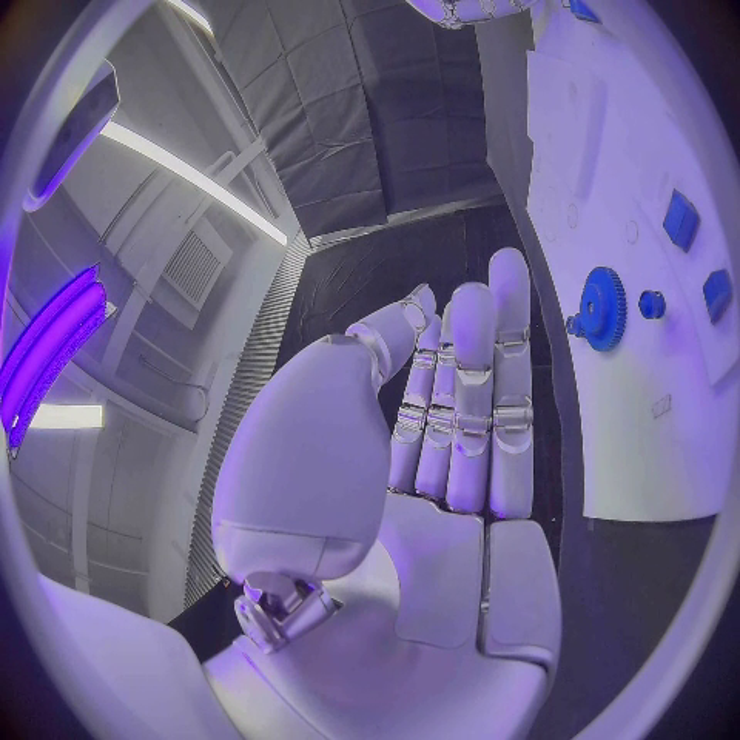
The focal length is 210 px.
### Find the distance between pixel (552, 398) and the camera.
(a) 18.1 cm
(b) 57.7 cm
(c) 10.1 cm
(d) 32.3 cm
b

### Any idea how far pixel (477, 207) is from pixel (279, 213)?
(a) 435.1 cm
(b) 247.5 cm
b

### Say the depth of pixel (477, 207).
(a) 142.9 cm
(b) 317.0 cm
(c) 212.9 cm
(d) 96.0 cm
d

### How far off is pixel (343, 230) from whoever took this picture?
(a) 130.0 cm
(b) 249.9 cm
a

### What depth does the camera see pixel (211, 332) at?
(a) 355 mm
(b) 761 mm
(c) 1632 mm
c

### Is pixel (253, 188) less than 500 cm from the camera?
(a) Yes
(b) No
a

